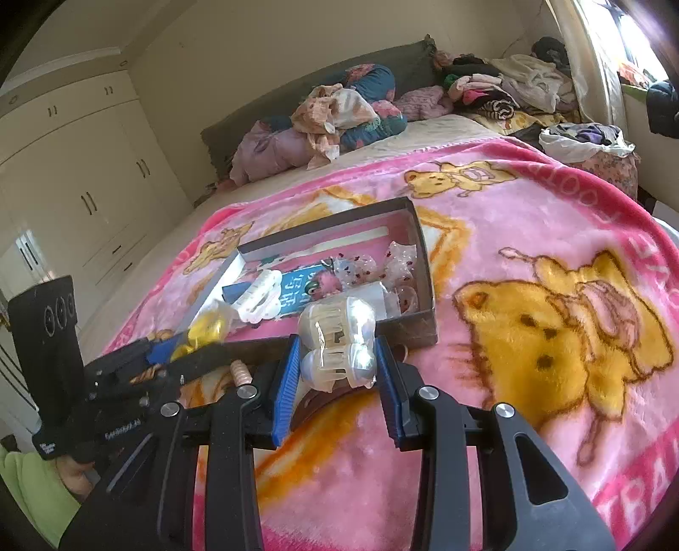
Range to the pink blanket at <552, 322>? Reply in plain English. Around 15.0 centimetres.
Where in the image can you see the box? <425, 271>
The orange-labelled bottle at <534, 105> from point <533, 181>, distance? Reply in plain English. I don't see any orange-labelled bottle in this image.
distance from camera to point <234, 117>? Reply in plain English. About 187.3 centimetres.
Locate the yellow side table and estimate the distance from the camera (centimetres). The camera can't see the yellow side table from here.
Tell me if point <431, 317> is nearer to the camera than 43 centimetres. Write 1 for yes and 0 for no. 1
